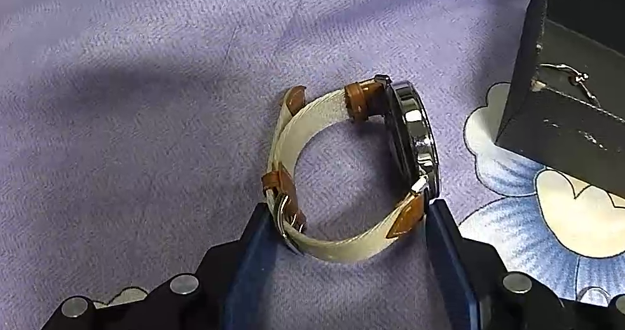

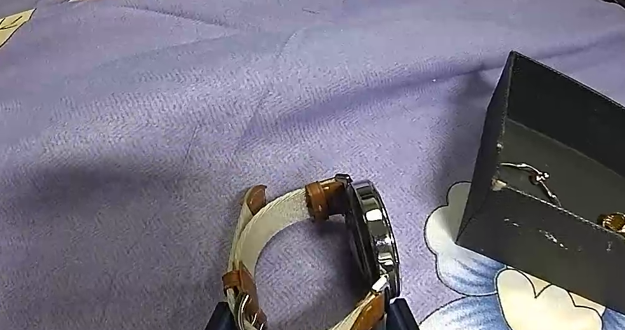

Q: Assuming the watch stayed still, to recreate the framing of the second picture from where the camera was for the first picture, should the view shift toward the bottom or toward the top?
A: Toward the top.
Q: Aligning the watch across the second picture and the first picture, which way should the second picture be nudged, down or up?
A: Up.
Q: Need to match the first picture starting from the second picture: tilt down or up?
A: Down.
